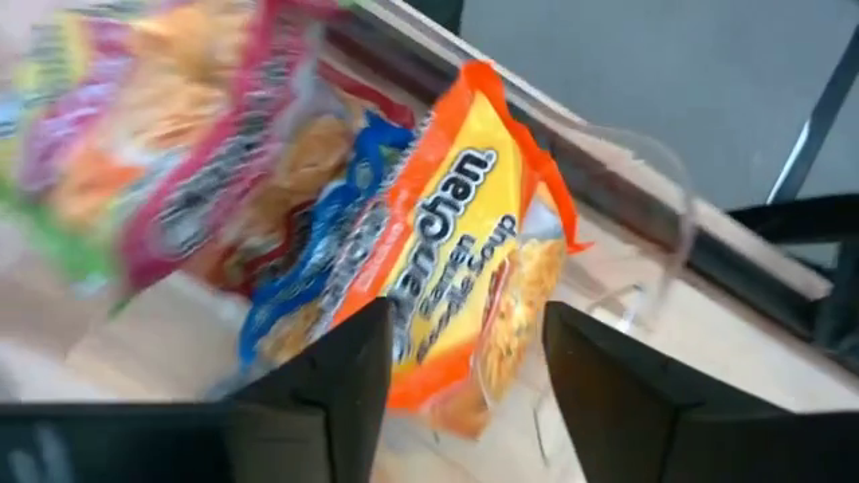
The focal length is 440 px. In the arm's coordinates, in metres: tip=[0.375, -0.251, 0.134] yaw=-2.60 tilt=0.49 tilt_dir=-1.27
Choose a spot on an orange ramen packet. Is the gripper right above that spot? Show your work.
Orange ramen packet: at (461, 242)
Going straight down, the gripper lands at: (418, 303)
Offset right in the picture ≈ 0.004 m
Offset up in the picture ≈ 0.023 m
Picture right, in the arm's axes = (cos(yaw), sin(yaw)) = (cos(-2.60), sin(-2.60)) = (-0.857, -0.516)
Picture up, in the arm's axes = (-sin(yaw), cos(yaw)) = (0.516, -0.857)
Move = offset right × picture right + offset up × picture up = 0.004 × (-0.857, -0.516) + 0.023 × (0.516, -0.857) = (0.008, -0.022) m
New position = tip + move = (0.375, -0.251) + (0.008, -0.022) = (0.383, -0.273) m
Length of the move = √(0.008² + (-0.022)²) = 0.023 m
Lined up (within 0.02 m)? 0.023 ≥ 0.02, so no
